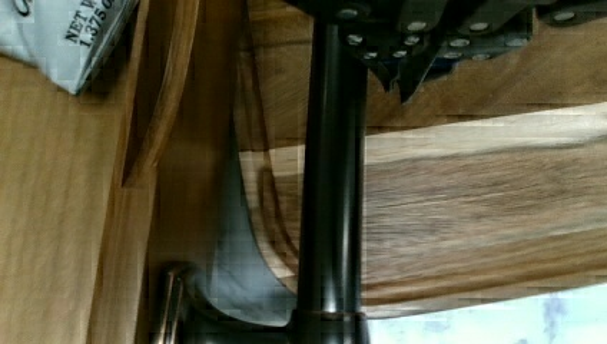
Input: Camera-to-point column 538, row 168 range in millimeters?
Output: Approximately 224 mm.
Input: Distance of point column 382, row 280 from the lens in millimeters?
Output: Approximately 211 mm.
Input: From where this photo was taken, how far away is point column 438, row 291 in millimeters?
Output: Approximately 210 mm.
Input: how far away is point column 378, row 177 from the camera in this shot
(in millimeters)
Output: Approximately 222 mm.
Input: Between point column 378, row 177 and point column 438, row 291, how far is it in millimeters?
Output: Approximately 61 mm.
